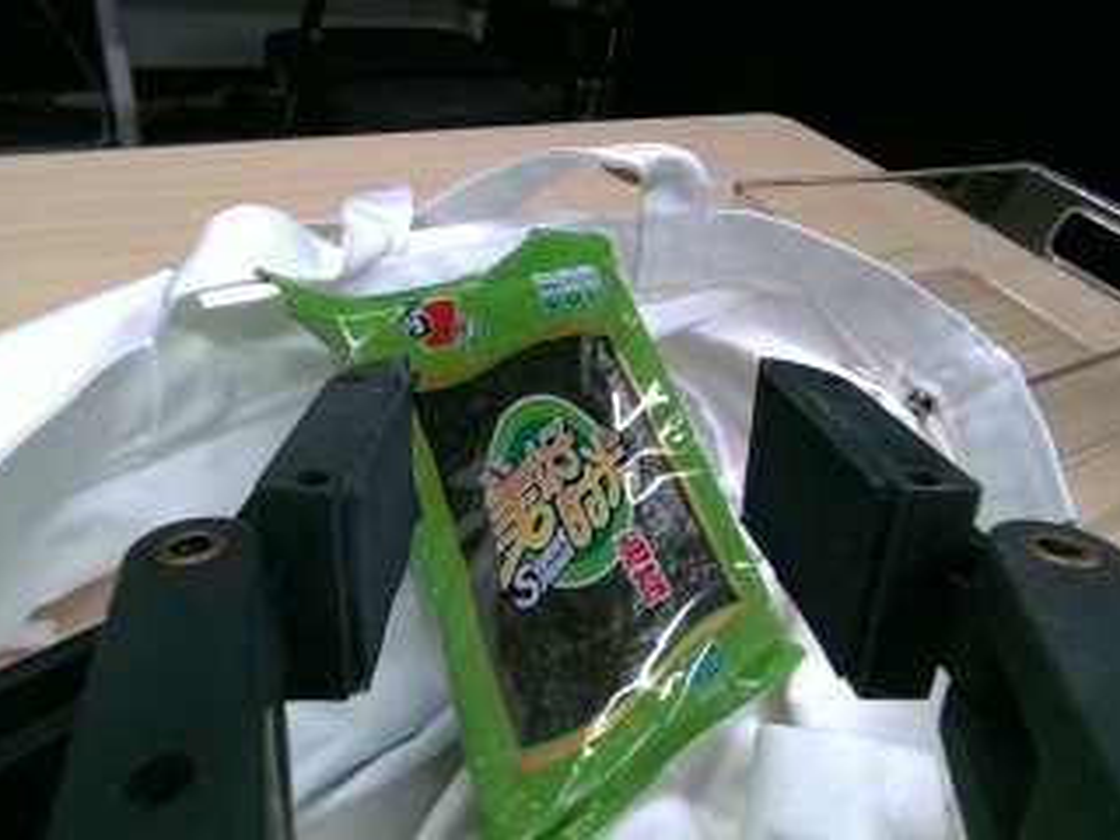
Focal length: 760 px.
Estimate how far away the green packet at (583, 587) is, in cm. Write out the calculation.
True size: about 13.1 cm
Endpoints: (463, 278), (654, 771)
Apparent size = sqrt((654 - 463)^2 + (771 - 278)^2) = 529 px
Depth = focal length * true size / apparent size = 760 * 13.1 / 529 = 18.8 cm
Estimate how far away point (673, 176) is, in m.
0.25
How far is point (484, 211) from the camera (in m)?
0.28
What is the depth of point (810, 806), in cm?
17.5
